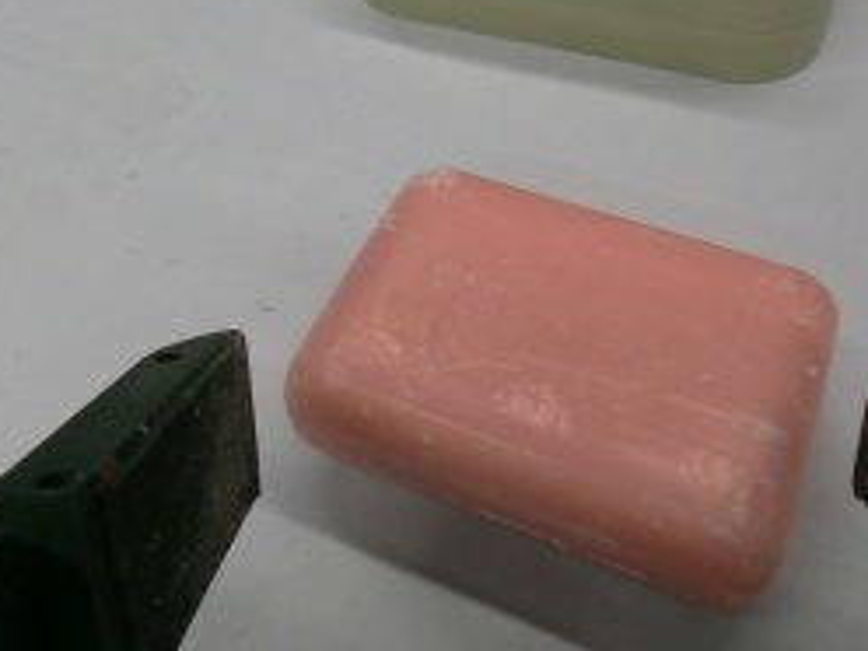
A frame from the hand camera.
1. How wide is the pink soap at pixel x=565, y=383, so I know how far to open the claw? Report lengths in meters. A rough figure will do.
0.07 m.
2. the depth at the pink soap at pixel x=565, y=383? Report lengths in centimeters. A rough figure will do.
11 cm.
